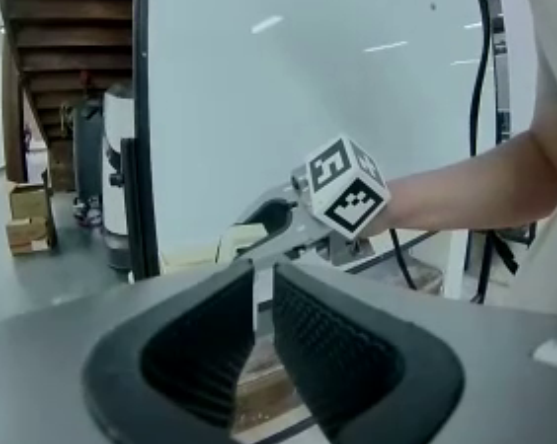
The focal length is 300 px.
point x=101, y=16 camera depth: 1.54 m
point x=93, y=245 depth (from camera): 1.87 m
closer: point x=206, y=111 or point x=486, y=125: point x=206, y=111
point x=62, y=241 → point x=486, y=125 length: 2.51 m
